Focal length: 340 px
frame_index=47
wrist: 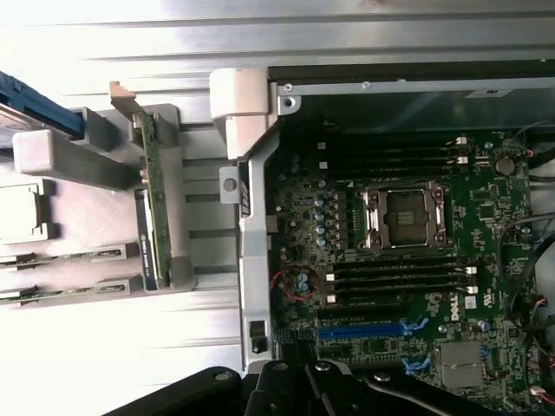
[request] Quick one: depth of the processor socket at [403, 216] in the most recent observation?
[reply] The processor socket at [403, 216] in the most recent observation sits about 36.4 cm away.
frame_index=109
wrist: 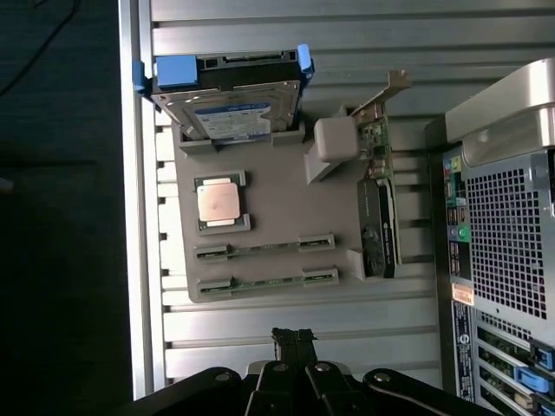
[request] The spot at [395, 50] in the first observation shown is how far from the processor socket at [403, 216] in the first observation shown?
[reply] They're about 19.2 cm apart.
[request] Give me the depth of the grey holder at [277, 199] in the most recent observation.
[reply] Close to 37.2 cm.
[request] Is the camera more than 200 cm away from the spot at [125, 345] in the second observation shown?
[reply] No.
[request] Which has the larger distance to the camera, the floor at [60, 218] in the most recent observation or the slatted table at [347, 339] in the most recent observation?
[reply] The floor, it's more distant.
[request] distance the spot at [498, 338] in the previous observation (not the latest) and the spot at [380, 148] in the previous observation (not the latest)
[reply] approx 24.2 cm
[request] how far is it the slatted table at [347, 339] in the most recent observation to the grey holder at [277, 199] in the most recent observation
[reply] It comes to 17.2 cm.
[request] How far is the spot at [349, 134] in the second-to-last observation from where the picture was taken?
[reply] Looks like 36.4 cm.
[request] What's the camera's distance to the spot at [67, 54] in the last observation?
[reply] 126.6 cm, roughly.
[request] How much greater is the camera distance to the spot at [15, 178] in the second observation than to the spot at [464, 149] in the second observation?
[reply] Depth difference is 91.2 cm.
